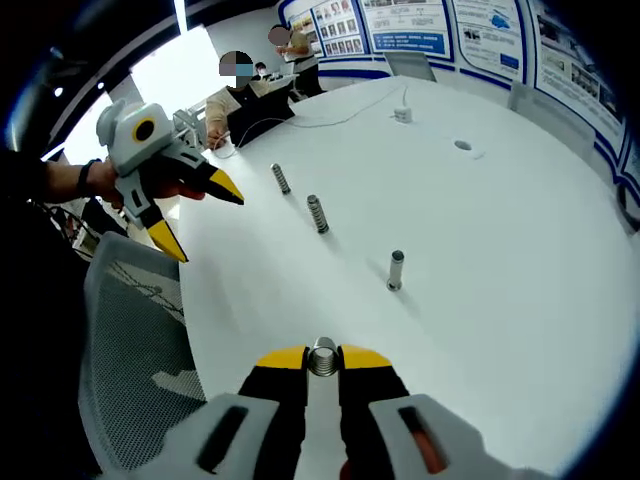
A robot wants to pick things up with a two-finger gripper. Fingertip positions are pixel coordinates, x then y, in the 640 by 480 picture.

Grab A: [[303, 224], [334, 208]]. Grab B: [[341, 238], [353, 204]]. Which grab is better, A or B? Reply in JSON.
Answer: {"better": "A", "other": "misses"}

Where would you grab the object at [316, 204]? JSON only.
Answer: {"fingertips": [[307, 215], [329, 215]]}

